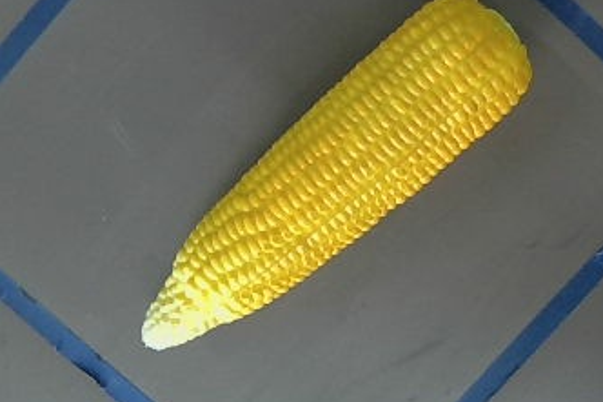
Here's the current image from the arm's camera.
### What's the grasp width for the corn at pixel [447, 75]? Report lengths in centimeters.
It's about 5 cm across.

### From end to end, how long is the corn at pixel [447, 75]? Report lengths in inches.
My estimate is 7 in.

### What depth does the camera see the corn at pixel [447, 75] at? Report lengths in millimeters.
The camera is 299 mm from the corn at pixel [447, 75].

